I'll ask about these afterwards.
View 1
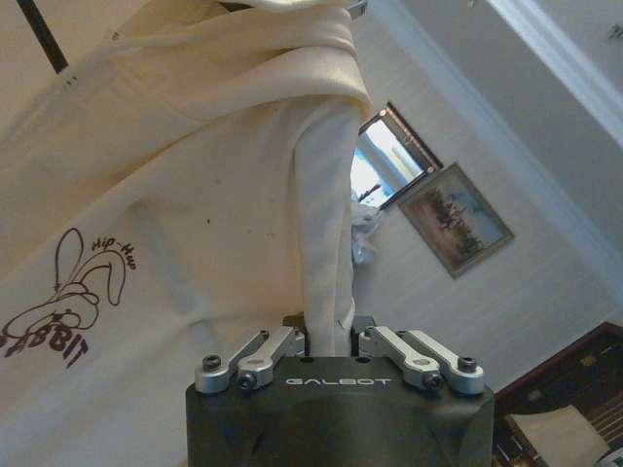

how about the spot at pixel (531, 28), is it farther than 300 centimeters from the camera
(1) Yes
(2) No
2
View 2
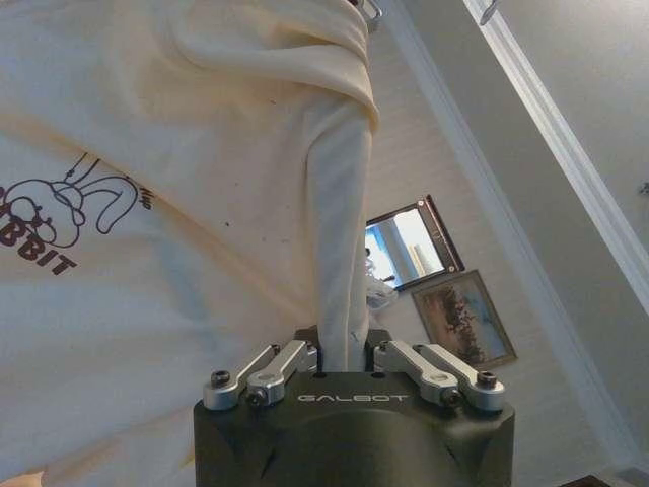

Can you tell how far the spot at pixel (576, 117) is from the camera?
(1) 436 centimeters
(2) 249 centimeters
2
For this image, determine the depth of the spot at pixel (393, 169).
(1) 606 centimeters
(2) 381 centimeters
2
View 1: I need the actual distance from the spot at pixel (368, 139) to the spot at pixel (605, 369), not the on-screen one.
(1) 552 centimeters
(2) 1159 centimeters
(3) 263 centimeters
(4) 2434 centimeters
3
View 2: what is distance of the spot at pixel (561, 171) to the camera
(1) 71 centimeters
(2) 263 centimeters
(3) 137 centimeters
2
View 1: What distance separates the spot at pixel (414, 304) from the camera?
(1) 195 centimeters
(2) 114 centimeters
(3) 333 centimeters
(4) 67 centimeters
3
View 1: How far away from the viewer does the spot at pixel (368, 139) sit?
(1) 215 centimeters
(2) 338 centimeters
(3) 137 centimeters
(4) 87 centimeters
2
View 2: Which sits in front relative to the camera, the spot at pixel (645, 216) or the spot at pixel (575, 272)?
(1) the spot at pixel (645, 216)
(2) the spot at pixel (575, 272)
1
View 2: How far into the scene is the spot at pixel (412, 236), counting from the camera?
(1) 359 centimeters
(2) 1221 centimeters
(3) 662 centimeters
1
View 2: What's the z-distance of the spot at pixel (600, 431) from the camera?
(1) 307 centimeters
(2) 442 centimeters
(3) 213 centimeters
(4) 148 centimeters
1
